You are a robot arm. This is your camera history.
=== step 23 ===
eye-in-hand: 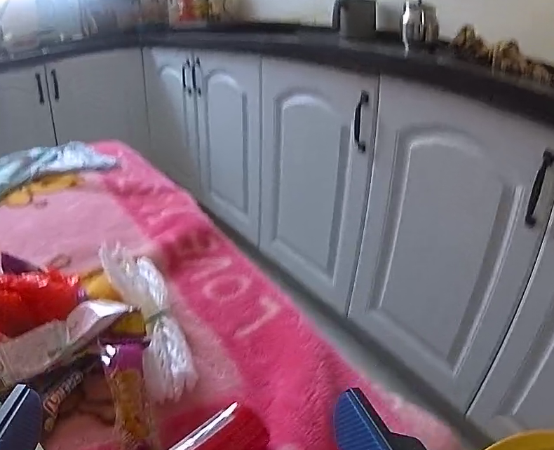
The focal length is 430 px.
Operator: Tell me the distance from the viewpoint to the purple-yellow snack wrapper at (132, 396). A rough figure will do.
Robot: around 0.22 metres
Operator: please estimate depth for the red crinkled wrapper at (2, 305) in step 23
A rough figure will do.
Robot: around 0.25 metres
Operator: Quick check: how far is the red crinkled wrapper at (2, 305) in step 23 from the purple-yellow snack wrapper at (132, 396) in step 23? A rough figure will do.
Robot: around 0.12 metres
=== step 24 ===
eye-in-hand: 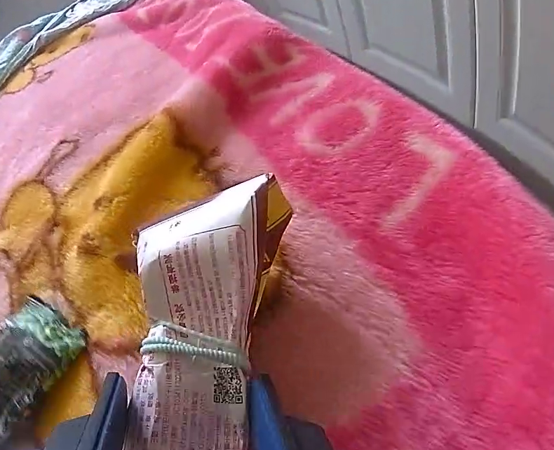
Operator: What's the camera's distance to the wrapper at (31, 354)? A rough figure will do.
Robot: around 0.15 metres
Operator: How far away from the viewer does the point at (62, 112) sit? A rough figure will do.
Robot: around 0.30 metres
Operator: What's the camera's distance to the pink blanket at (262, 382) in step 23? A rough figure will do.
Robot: around 0.29 metres
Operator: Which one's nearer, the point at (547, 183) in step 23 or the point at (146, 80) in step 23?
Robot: the point at (547, 183) in step 23
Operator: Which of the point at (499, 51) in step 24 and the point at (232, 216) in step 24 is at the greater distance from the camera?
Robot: the point at (499, 51) in step 24
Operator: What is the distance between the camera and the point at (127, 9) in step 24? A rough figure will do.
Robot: around 0.43 metres
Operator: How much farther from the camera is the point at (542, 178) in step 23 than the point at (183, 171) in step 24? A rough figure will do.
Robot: 0.37 metres
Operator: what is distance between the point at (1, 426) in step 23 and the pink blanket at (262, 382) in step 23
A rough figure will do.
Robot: around 0.23 metres
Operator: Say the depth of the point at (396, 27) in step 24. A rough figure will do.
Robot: around 0.84 metres
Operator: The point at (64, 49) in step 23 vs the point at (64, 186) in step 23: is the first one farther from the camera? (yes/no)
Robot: yes
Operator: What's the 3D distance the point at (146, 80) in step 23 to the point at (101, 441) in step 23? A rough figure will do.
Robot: around 1.73 metres
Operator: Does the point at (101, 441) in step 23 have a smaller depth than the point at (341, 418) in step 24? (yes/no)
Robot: no
